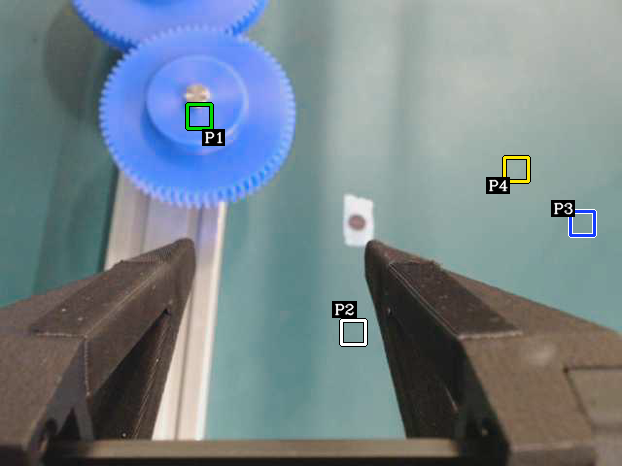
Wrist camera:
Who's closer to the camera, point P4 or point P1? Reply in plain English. Looks like point P1.
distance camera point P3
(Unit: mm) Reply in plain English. Roughly 387 mm.
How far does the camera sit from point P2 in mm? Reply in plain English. About 353 mm from the camera.
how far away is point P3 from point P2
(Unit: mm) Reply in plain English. My estimate is 163 mm.
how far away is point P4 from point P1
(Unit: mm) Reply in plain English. Around 209 mm.
